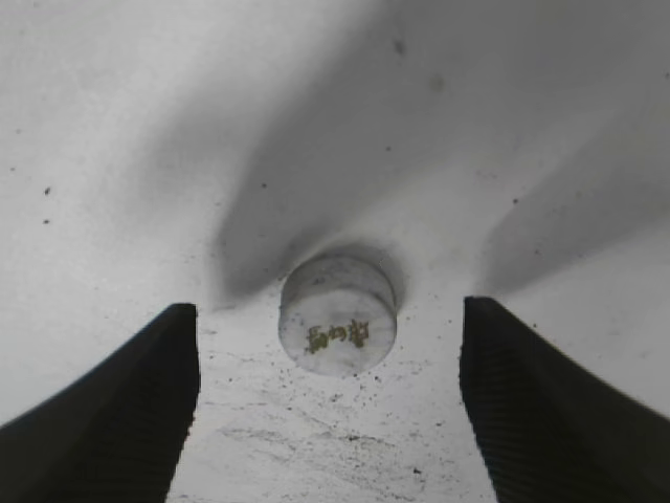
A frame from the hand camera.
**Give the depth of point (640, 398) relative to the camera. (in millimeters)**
145

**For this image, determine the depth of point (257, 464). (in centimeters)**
16.4

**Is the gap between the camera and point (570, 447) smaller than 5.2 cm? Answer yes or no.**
No

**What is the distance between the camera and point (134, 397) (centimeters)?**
8.5

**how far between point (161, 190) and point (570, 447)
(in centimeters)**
9.2

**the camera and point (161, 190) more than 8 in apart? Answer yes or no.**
No

